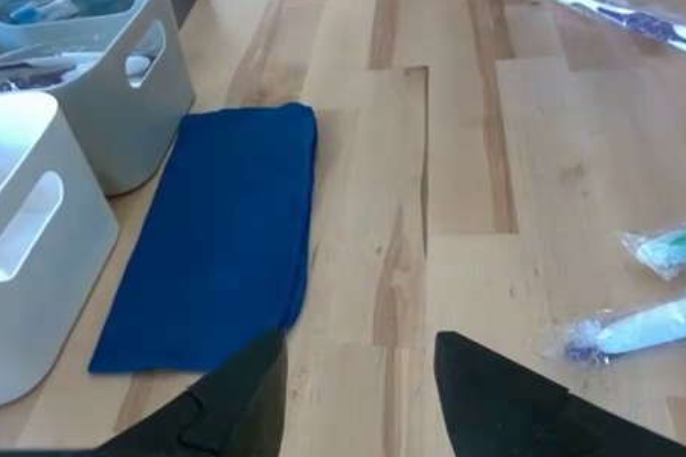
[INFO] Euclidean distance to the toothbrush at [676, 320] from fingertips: 15.3 centimetres.
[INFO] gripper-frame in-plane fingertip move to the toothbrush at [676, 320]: Right 12.9 centimetres / down 3.1 centimetres.
